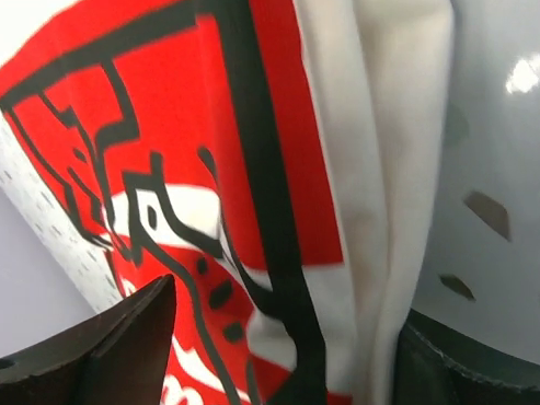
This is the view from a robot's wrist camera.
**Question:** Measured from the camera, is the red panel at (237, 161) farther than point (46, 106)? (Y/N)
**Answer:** N

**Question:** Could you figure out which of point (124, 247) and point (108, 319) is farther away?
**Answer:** point (124, 247)

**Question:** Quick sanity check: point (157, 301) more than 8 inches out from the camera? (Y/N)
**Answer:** N

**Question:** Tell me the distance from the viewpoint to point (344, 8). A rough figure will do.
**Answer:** 3 inches

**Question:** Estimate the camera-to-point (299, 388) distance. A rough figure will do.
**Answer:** 4 inches

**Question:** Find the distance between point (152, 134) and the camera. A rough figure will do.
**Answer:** 5 inches

